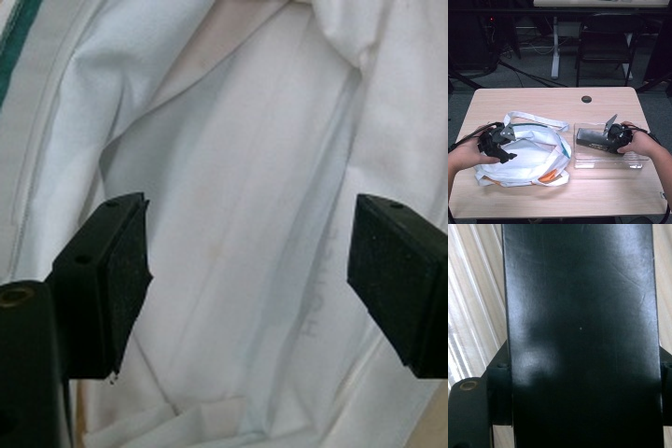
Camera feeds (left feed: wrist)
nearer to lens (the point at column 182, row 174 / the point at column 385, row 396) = point at column 385, row 396
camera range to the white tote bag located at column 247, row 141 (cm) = 22.9
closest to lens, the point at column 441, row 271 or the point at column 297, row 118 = point at column 441, row 271
